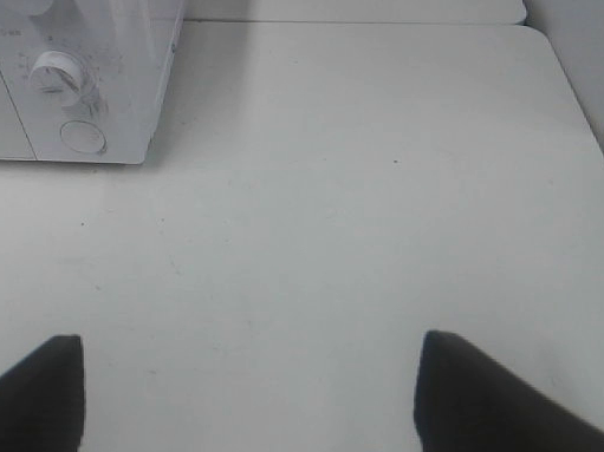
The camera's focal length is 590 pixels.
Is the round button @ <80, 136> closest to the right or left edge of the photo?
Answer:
left
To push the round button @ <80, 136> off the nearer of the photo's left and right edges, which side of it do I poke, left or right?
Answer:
right
